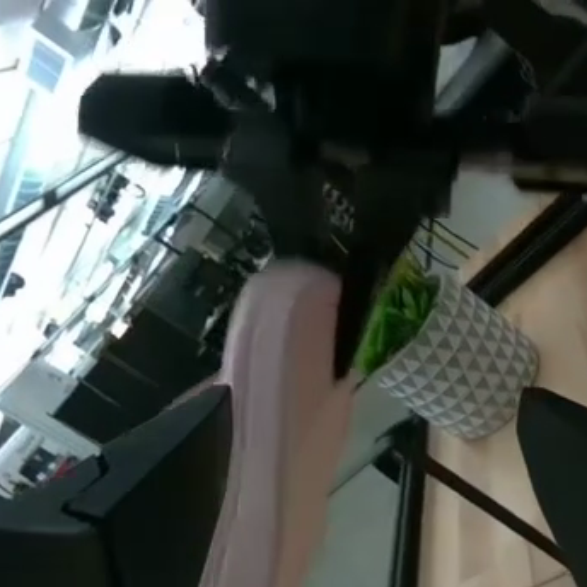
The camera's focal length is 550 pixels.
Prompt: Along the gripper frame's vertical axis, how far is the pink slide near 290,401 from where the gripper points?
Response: down by 3.3 centimeters

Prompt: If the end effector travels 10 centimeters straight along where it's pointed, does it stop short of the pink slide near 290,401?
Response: no

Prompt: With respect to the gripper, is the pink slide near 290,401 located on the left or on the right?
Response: left

